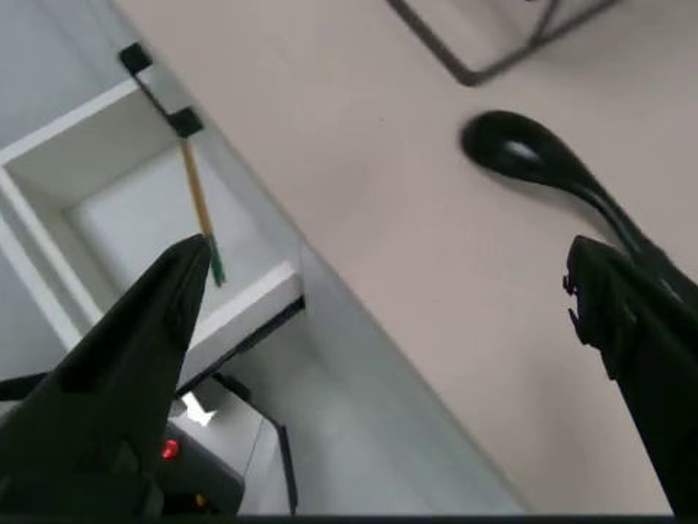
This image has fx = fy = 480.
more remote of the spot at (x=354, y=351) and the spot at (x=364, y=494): spot at (x=364, y=494)
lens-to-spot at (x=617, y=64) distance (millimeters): 310
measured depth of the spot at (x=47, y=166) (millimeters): 598
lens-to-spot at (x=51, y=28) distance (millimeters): 1161
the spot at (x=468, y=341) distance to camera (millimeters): 242
